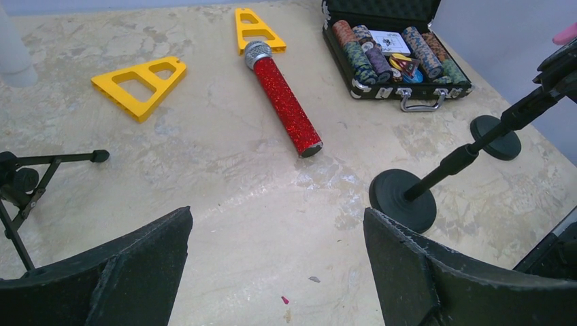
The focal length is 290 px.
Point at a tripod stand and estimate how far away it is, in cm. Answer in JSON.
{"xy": [18, 178], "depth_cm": 25.7}
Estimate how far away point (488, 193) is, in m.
0.524
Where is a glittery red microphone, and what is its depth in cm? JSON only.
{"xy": [301, 132], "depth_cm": 43.7}
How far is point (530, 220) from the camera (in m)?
0.515
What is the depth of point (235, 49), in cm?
54.8
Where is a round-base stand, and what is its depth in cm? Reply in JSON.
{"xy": [414, 213], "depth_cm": 43.4}
